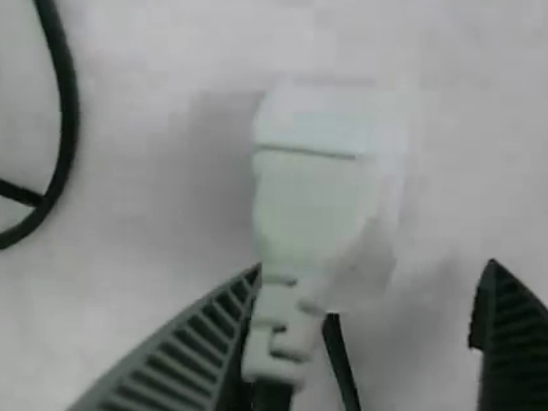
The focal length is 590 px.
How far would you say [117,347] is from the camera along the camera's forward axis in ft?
0.576

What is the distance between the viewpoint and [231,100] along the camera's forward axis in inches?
5.06

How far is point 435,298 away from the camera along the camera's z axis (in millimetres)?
153

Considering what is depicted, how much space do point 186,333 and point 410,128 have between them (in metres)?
0.064

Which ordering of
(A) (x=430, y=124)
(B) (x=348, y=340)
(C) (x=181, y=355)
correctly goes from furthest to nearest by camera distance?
1. (B) (x=348, y=340)
2. (A) (x=430, y=124)
3. (C) (x=181, y=355)

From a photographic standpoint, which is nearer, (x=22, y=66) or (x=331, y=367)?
(x=22, y=66)

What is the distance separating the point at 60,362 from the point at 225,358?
10.3cm

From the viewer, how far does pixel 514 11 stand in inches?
4.36

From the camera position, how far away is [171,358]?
9.7 centimetres

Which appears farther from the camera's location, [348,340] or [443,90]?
[348,340]

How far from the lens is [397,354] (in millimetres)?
165

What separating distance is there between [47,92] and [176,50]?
3.2cm

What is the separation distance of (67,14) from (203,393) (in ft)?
0.266

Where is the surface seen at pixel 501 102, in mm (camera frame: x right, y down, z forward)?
(48, -22, 121)

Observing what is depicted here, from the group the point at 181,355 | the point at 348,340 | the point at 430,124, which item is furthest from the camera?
the point at 348,340

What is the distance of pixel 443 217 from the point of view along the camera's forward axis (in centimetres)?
13.9

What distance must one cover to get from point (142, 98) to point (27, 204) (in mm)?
43

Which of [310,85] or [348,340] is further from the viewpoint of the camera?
[348,340]

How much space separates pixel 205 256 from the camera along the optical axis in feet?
0.503

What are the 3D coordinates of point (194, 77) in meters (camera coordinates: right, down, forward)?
(-0.017, -0.028, 0.126)

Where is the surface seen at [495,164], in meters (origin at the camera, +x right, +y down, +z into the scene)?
(0.050, -0.009, 0.129)

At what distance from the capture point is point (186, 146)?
0.136 m

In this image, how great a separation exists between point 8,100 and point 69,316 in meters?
0.065
